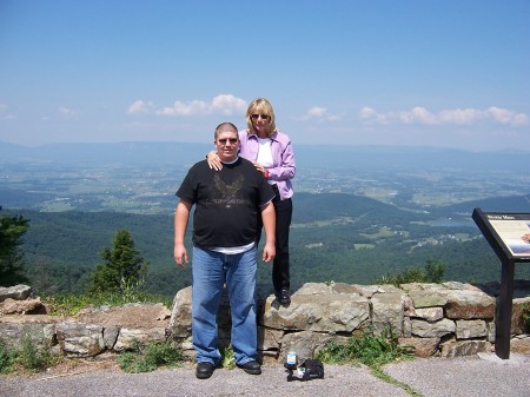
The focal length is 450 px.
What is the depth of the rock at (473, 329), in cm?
494.5
